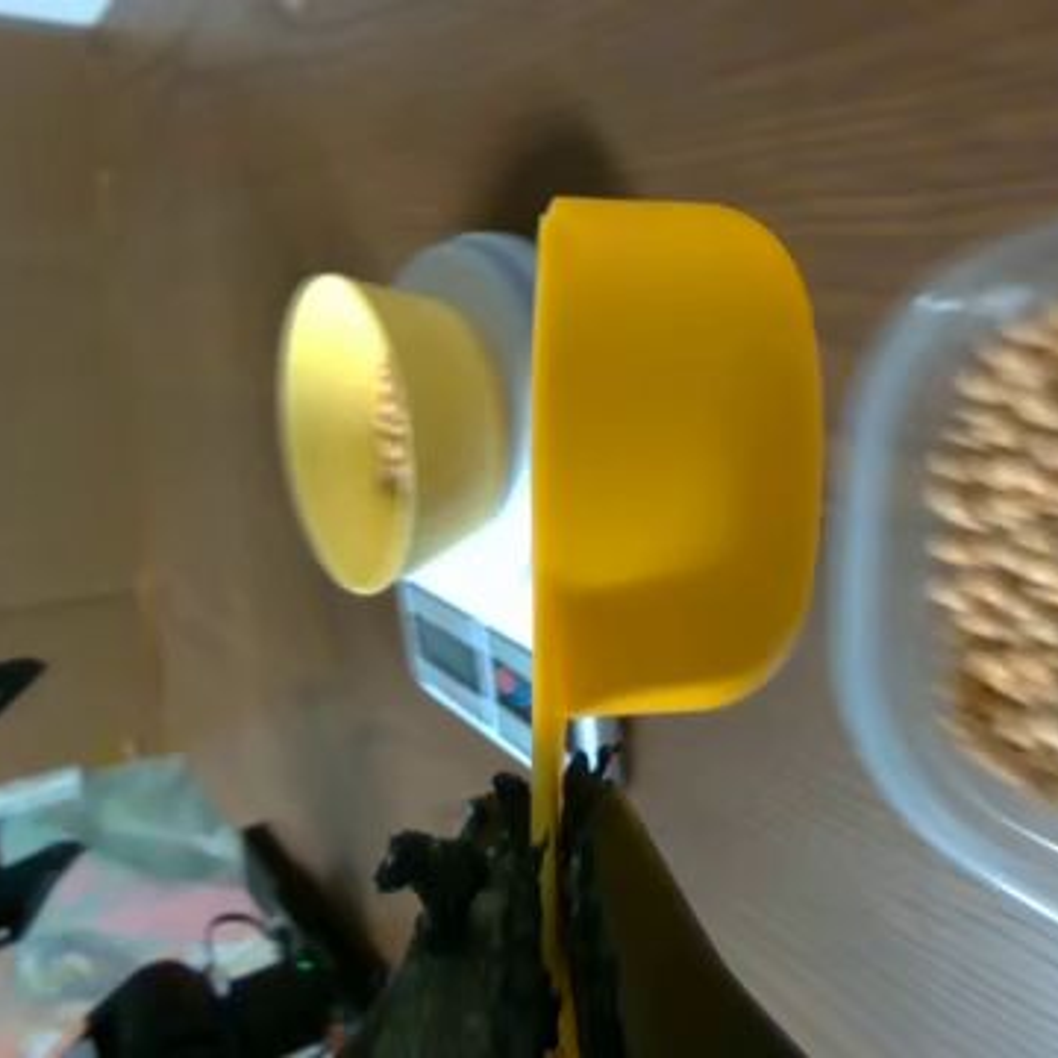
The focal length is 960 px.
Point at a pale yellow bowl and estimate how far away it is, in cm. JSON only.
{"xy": [351, 348], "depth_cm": 38.4}
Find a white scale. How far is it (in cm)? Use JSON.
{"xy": [462, 598], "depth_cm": 42.4}
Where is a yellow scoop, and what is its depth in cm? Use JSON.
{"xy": [680, 421], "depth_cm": 10.1}
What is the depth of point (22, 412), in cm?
100.5
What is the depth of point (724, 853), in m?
0.34
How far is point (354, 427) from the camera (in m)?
0.41
